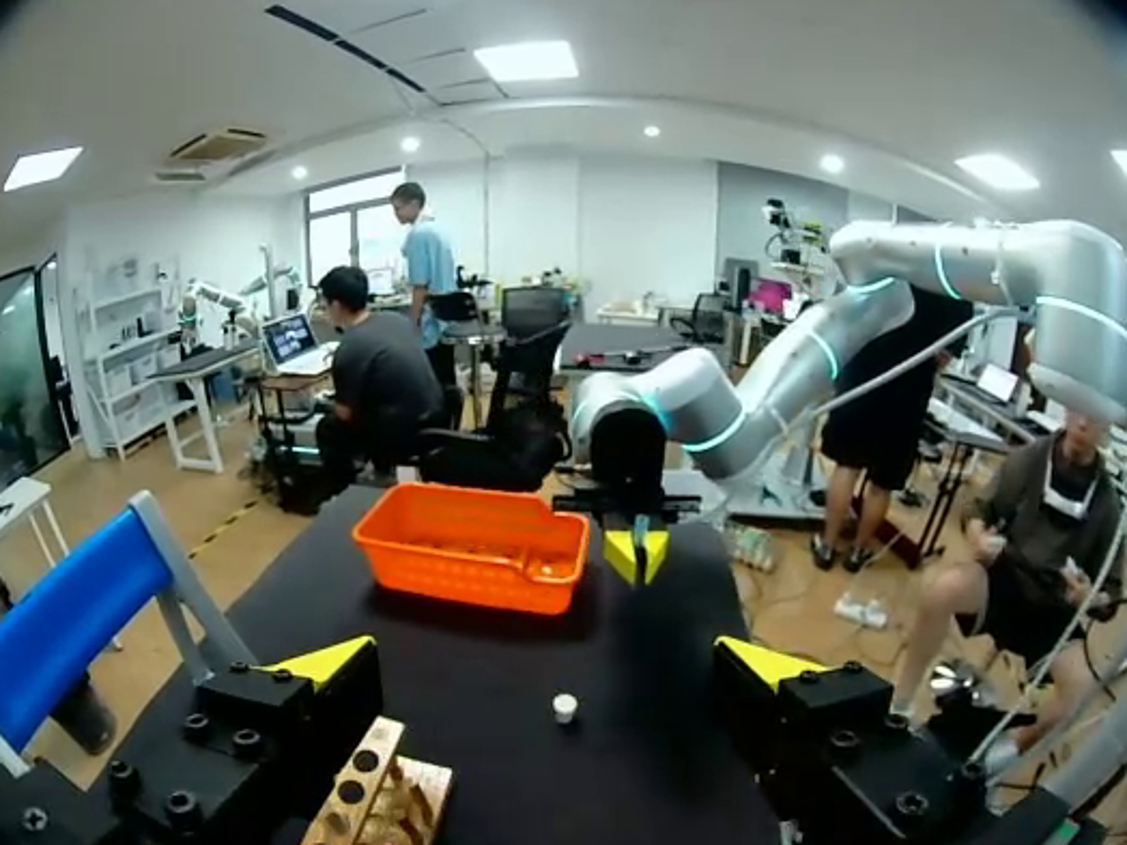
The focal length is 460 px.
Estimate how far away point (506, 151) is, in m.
4.16
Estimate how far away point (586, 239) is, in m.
4.62
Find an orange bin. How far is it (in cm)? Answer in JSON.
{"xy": [504, 525], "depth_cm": 65.8}
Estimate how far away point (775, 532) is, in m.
2.04
